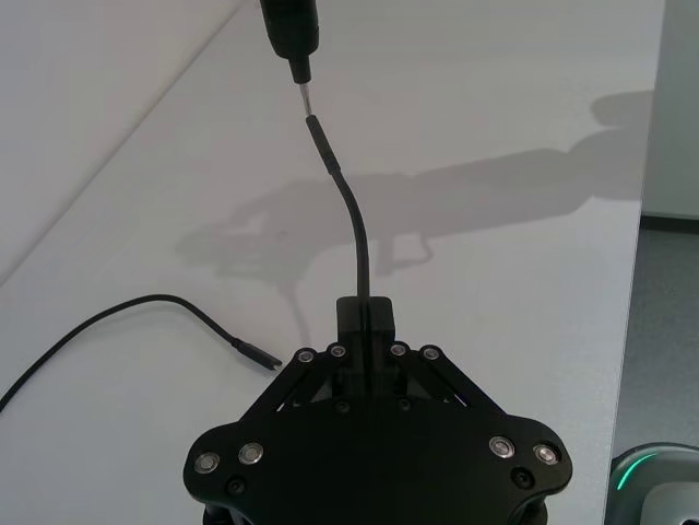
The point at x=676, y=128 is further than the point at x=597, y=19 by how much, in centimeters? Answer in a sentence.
Relative to the camera, the point at x=676, y=128 is deeper than the point at x=597, y=19 by 48.2cm.
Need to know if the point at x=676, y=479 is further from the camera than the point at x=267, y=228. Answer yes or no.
Yes.
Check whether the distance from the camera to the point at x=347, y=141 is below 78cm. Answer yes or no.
Yes.
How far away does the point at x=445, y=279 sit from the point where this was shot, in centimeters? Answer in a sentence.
In camera coordinates, the point at x=445, y=279 has a depth of 30.2cm.
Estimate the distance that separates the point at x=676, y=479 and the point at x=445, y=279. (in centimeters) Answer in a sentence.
Taking depth into account, the point at x=676, y=479 and the point at x=445, y=279 are 68.7cm apart.
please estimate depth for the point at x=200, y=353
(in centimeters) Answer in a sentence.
The range from the camera to the point at x=200, y=353 is 29.7cm.
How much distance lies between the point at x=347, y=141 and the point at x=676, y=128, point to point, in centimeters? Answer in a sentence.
A string stretched from the point at x=347, y=141 to the point at x=676, y=128 would measure 95.9cm.
